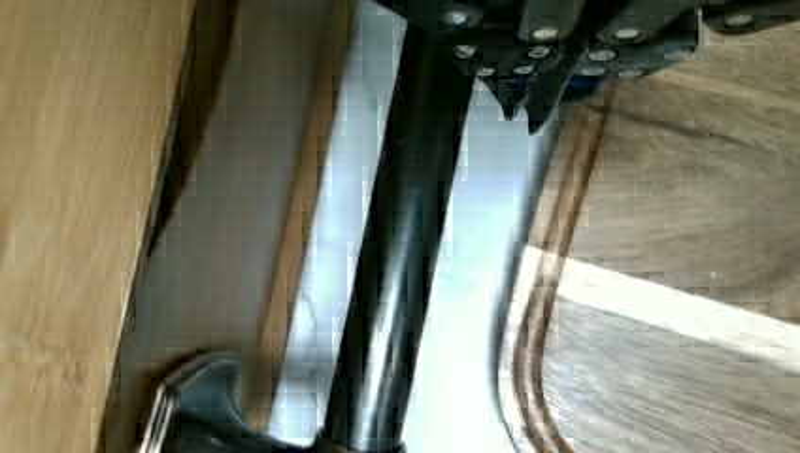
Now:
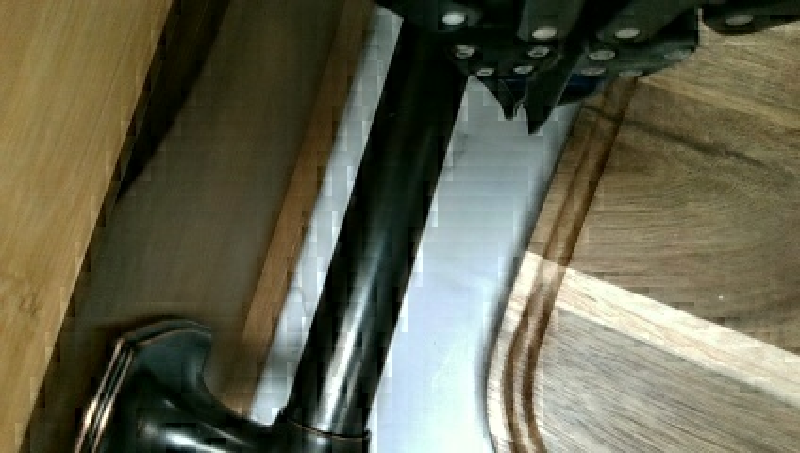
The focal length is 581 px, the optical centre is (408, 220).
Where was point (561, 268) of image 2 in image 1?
[560, 259]
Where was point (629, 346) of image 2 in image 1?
[629, 327]
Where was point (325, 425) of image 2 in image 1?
[362, 443]
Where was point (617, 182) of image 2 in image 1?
[608, 171]
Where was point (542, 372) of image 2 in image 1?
[549, 359]
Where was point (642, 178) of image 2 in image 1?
[632, 166]
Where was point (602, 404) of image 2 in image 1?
[608, 384]
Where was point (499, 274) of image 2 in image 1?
[499, 274]
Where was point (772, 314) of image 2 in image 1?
[761, 285]
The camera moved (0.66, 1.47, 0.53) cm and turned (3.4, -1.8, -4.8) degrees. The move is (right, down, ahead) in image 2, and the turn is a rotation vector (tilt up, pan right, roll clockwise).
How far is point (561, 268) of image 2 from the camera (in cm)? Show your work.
Match in image 1: (560, 259)
Lens distortion: small
Without the rotation = (560, 259) rotated by (-3.4, 1.8, 4.8) degrees = (575, 308)
Shift in y = 308 − 268 = 40 px
Pixels from centre = 308 − 220 = 88 px
Depth = (focal length × move down − pixels from centre × move ahead) / shift = (581 × 1.47 − 88 × 0.53) / 40 = (854.07 − 46.64) / 40 = 807.43 / 40 = 20.2 cm
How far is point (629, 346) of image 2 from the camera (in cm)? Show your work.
Match in image 1: (629, 327)
Lens distortion: small
Without the rotation = (629, 327) rotated by (-3.4, 1.8, 4.8) degrees = (642, 384)
Shift in y = 384 − 346 = 38 px
Pixels from centre = 384 − 220 = 164 px
Depth = (focal length × move down − pixels from centre × move ahead) / shift = (581 × 1.47 − 164 × 0.53) / 38 = (854.07 − 86.92) / 38 = 767.15 / 38 = 20.2 cm
